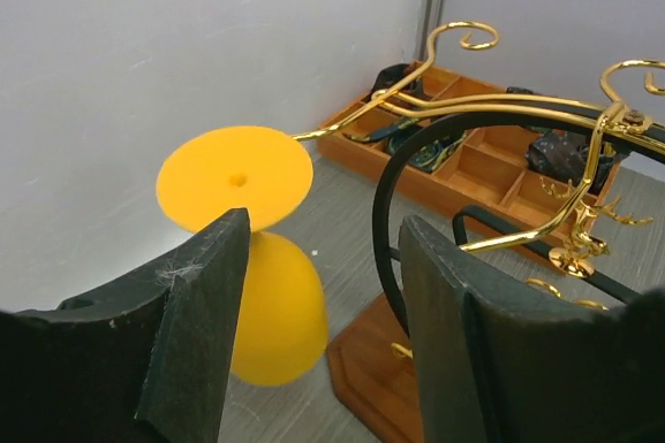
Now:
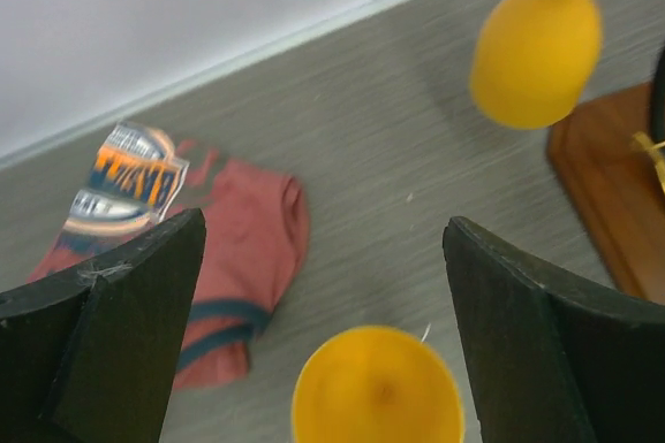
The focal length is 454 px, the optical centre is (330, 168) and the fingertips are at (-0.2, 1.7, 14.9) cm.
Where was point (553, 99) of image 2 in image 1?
[307, 337]
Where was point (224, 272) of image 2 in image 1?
out of view
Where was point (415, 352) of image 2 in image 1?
out of view
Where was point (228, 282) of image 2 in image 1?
out of view
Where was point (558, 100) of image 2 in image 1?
[311, 336]
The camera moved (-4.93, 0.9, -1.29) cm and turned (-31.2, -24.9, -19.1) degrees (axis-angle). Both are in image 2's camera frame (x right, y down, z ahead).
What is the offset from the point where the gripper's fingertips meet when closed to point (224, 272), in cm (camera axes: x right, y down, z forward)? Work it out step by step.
Match in image 1: out of view, so can't triangulate
Estimated depth ~ 38.8 cm
Right of the camera = (x - centre x) * depth / focal length = (224 - 330) * 38.8 / 454 = -9.1 cm
Down from the camera = (y - centre y) * depth / focal length = (272 - 168) * 38.8 / 454 = 8.9 cm
From the fingertips = (right, down, depth) - fingertips = (-9.1, 8.9, 38.8) - (-0.2, 1.7, 14.9) = (-8.9, 7.2, 23.9) cm
Between the fingers? no
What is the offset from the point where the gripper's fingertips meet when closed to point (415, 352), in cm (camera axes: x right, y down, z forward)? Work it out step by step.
Match in image 1: out of view, so can't triangulate
Estimated depth ~ 24.1 cm
Right of the camera ~ 4.6 cm
Down from the camera ~ 9.9 cm
From the fingertips = (right, down, depth) - fingertips = (4.6, 9.9, 24.1) - (-0.2, 1.7, 14.9) = (4.8, 8.2, 9.2) cm
Between the fingers? no
